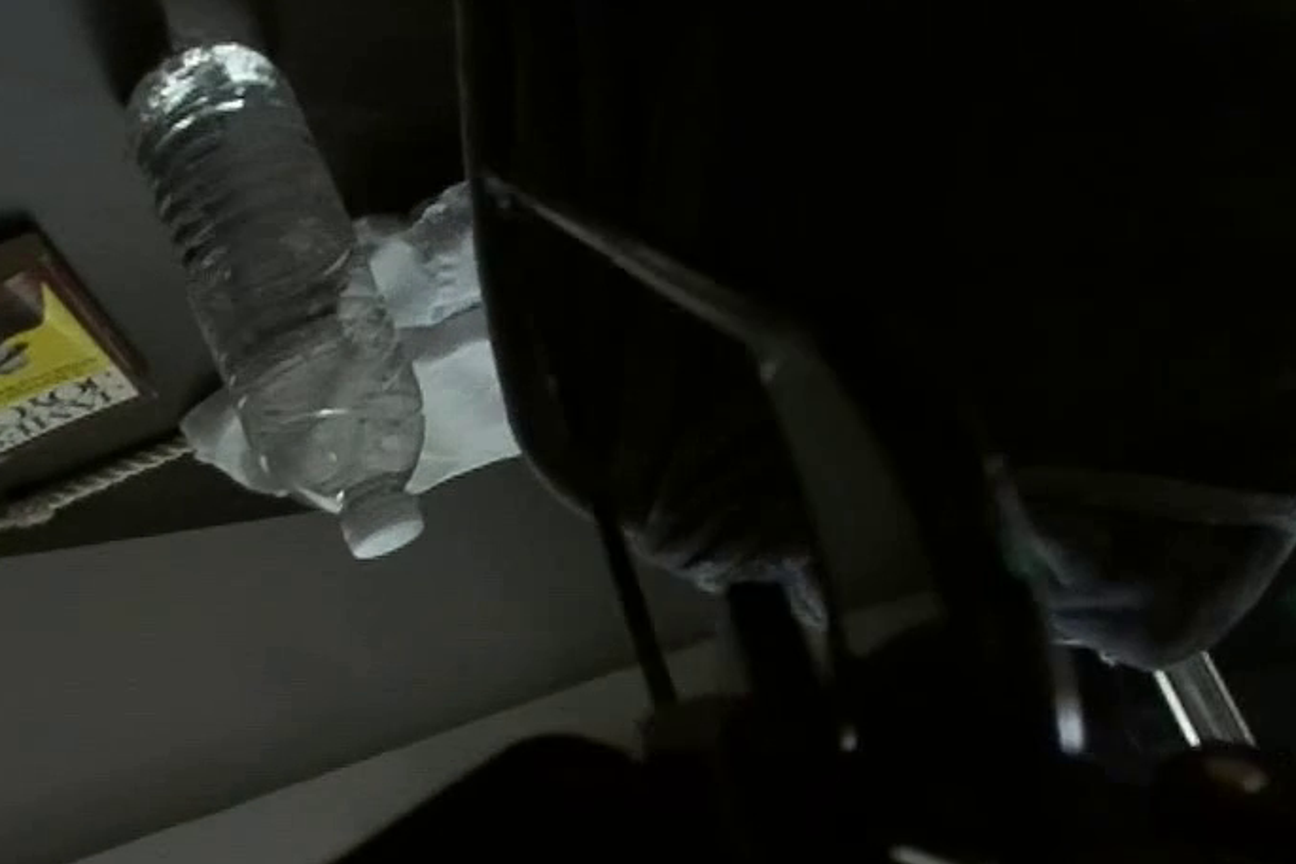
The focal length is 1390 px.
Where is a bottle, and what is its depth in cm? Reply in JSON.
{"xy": [288, 288], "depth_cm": 46.9}
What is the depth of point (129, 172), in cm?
55.3
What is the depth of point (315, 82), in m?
0.547
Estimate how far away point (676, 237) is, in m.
0.519
